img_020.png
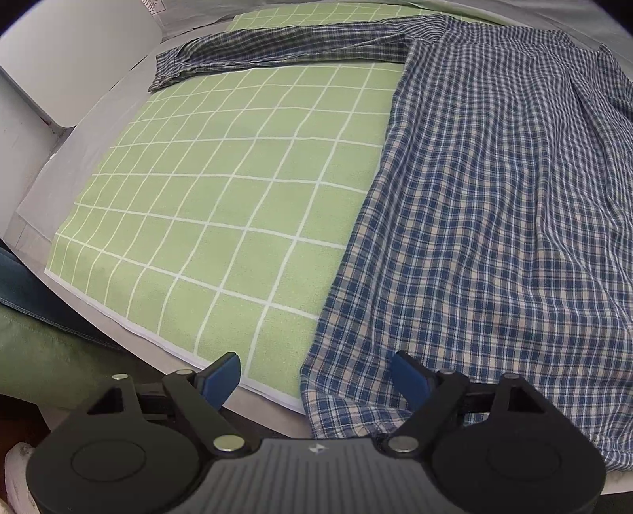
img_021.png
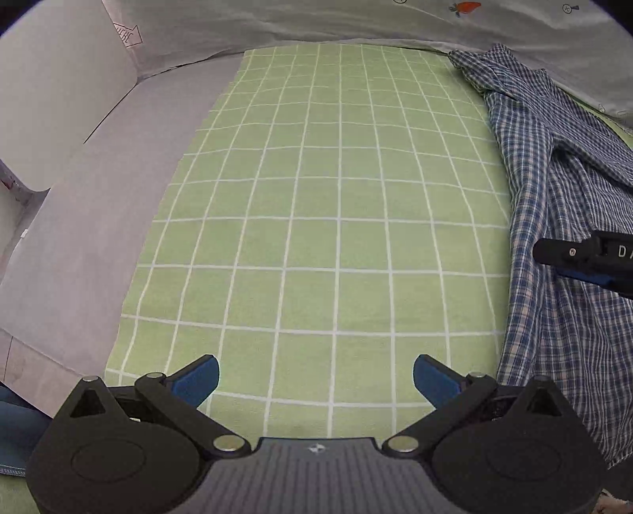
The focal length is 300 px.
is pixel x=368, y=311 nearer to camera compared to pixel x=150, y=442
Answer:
Nope
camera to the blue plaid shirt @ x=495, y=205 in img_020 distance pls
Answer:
7.4in
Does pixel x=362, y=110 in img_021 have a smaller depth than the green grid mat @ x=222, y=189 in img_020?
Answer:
Nope
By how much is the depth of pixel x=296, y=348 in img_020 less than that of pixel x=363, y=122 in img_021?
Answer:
4.3in
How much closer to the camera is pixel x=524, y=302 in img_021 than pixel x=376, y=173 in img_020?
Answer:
1.7in
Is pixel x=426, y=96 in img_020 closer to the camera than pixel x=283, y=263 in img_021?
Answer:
Nope
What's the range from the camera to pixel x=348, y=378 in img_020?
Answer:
6.5in
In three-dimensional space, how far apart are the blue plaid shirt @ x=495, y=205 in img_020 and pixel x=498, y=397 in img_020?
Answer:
6.6in
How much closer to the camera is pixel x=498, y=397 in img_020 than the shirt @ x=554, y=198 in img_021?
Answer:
5.9in
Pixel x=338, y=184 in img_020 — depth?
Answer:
8.5in
